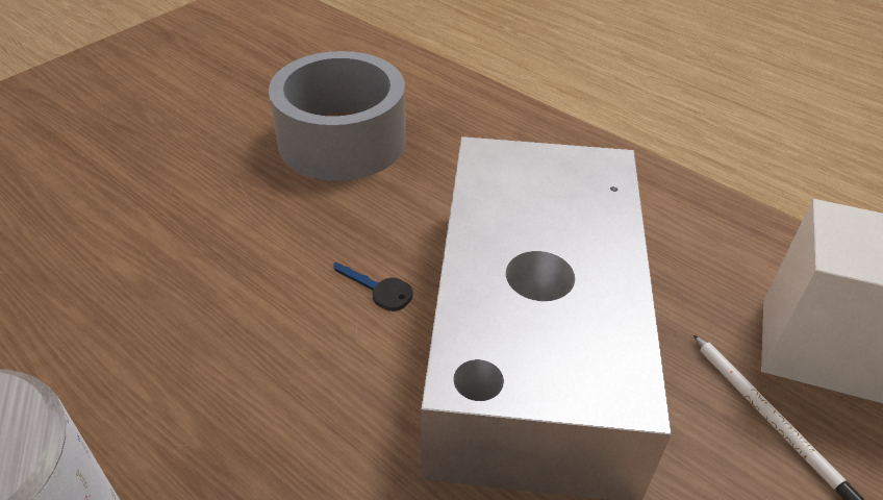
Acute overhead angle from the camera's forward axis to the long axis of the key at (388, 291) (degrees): 58°
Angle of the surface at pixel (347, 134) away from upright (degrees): 0°
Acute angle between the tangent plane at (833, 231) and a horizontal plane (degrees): 0°
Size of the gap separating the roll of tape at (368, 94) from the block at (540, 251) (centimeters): 7 cm
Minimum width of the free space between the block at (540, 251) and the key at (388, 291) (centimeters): 2 cm
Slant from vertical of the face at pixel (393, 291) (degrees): 89°
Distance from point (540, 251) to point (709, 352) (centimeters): 12 cm
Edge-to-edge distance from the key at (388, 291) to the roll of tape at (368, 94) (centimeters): 8 cm
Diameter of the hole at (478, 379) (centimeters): 2 cm
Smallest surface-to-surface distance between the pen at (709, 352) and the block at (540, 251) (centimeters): 4 cm
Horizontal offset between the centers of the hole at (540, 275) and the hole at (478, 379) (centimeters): 7 cm
